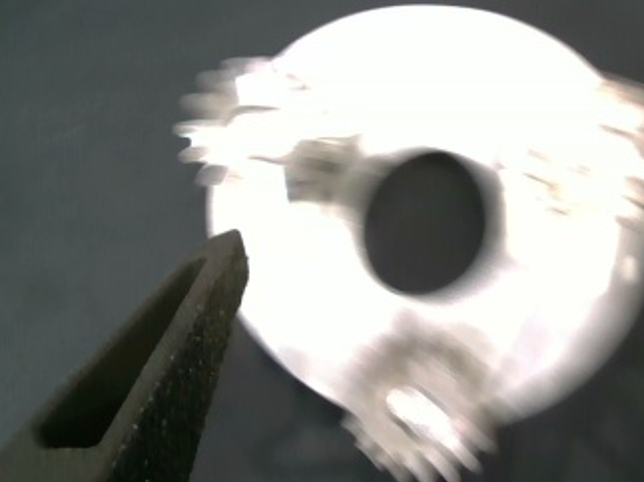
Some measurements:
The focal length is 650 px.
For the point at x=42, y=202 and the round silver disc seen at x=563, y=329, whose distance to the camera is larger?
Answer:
The point at x=42, y=202
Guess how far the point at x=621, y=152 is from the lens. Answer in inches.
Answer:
7.2 in
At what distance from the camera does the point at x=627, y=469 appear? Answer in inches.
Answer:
8.3 in
